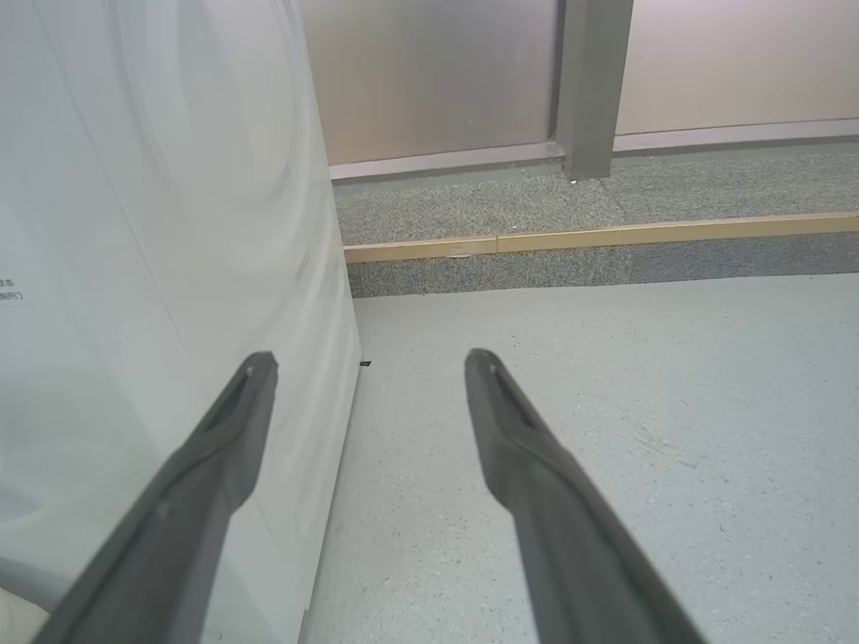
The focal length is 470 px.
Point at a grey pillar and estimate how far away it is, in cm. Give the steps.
Position in the image: (595, 58)
Edges: (558, 60), (624, 68)
Size in pixels = √((624 - 558)² + (68 - 60)²) = 66 px
Actual size ≈ 13.0 cm
Distance from the camera = focal length · actual size / size in pixels = 470 · 13.0 / 66 = 92.6 cm
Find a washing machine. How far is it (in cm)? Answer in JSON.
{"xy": [94, 193], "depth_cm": 21.3}
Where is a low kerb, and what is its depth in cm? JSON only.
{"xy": [624, 234], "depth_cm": 85.0}
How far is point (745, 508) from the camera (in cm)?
50.6
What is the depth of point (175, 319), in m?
0.27
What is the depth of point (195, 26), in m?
0.30
